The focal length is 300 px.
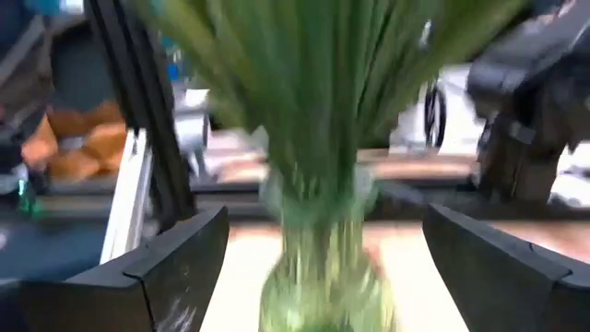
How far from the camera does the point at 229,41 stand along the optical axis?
0.077 meters

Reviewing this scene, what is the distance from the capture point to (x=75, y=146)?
905 millimetres

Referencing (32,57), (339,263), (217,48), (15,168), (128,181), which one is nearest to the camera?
(217,48)

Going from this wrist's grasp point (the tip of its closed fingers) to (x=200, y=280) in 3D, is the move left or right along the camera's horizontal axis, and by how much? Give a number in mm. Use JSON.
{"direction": "left", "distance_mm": 38}

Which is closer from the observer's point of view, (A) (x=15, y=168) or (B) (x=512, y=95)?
(B) (x=512, y=95)

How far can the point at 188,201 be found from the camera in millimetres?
339

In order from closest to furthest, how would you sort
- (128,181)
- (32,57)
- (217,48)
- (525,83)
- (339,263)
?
(217,48) → (339,263) → (525,83) → (128,181) → (32,57)

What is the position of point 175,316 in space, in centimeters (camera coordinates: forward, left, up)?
(7.0, 2.9, -3.6)

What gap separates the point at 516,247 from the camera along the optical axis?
7.1 cm

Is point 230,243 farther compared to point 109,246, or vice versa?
point 230,243

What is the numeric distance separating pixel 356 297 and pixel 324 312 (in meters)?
0.016

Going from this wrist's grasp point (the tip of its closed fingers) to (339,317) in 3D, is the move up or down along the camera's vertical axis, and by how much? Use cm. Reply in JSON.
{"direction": "down", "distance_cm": 4.8}

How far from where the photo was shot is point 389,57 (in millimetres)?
85

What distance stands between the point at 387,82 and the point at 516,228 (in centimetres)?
27.5

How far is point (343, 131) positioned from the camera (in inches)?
3.77

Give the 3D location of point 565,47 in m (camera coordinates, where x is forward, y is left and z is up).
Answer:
(0.219, -0.198, 0.089)

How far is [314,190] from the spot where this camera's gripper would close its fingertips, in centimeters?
1.1

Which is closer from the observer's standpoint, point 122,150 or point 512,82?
point 512,82

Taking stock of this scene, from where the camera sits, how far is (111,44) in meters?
0.257

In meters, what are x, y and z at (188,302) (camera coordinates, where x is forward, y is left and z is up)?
(0.077, 0.029, -0.035)

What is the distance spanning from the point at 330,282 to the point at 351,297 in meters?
0.014

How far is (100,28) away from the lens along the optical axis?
0.251 m

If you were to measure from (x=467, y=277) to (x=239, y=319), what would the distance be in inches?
7.27

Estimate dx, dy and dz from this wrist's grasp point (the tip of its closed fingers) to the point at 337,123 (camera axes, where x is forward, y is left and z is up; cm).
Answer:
(-1.6, -0.2, 3.2)

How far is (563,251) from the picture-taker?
250mm

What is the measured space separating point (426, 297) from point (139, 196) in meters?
0.261

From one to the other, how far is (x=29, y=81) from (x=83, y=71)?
15.2 cm
